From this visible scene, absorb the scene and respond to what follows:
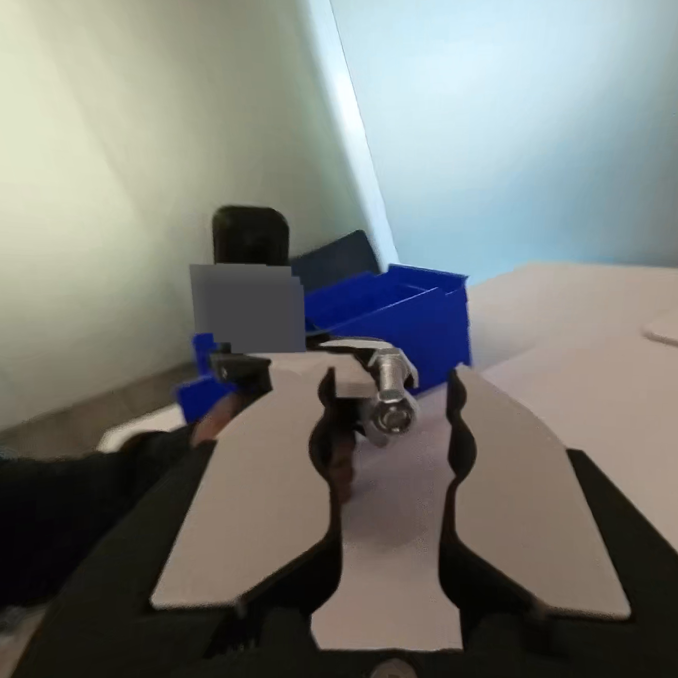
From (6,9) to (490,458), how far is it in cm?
147.7

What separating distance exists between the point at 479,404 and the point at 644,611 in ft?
0.178

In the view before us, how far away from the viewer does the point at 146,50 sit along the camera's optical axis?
1221 millimetres

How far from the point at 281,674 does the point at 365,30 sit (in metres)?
1.310

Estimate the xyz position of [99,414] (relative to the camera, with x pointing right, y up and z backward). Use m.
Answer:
(-0.698, -0.243, -1.330)

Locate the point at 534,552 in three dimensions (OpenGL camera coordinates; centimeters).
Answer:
(3.2, -3.5, -6.0)

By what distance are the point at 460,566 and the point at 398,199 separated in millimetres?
1282

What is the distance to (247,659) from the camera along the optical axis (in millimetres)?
47

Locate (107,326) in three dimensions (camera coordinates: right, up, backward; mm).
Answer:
(-635, 18, -1291)

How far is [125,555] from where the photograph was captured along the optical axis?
68mm

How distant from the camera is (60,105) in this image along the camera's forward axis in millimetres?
1187

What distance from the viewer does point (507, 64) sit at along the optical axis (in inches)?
28.11

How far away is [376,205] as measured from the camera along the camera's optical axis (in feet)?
4.572

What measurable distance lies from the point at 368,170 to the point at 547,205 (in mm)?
753

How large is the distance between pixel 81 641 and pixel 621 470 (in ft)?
0.918

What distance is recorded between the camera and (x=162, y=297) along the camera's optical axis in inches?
52.08

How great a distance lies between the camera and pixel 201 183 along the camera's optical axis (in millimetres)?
1311

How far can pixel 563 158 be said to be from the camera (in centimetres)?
66.0
